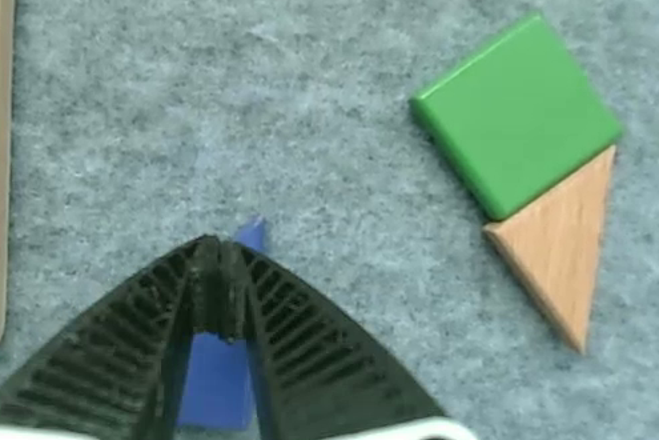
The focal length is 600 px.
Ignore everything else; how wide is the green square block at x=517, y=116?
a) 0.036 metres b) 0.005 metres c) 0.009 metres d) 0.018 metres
a
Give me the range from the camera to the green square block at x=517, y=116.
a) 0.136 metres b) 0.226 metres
a
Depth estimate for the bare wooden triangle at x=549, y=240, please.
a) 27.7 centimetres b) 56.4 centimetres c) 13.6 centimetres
c
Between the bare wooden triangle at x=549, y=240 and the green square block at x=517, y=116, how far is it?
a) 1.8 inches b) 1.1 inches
b
